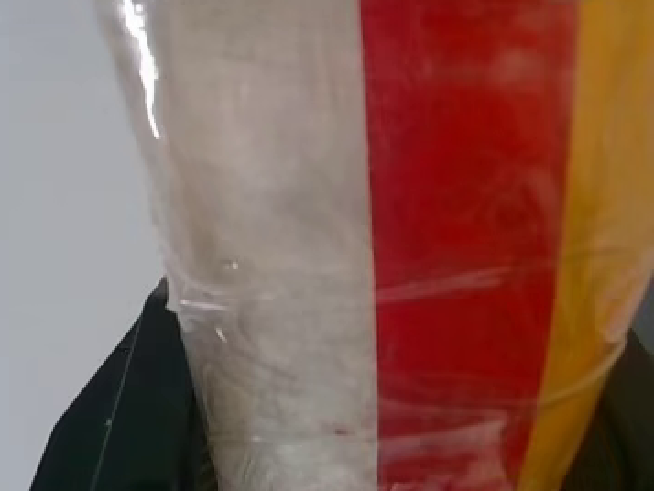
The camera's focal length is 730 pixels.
Prompt: What's the depth to the spot at x=387, y=469? In centimeters, please.
Response: 6.6 cm

Prompt: What's the z-distance of the spot at x=209, y=297 from the camera? In centimeters, please.
Response: 6.5 cm

Prompt: In the actual world, the spot at x=521, y=420 is how far from the spot at x=328, y=327? In centimeters, please.
Response: 1.9 cm

Prompt: At what distance from the camera does the spot at x=264, y=222 appear? In centimeters, please.
Response: 6.2 cm

Prompt: Tell me the distance from the camera to the spot at x=557, y=394. In centimeters, please.
Response: 6.5 cm

Prompt: How far from the camera would you say the spot at x=490, y=446 is? In centimeters, please.
Response: 6.6 cm

Prompt: How far is the spot at x=209, y=297 away from the spot at x=387, y=469? In centimeters, please.
Response: 2.2 cm

Prompt: how far away is the spot at x=521, y=420 from the camera in this shot
In centimeters, please.
Response: 6.5 cm

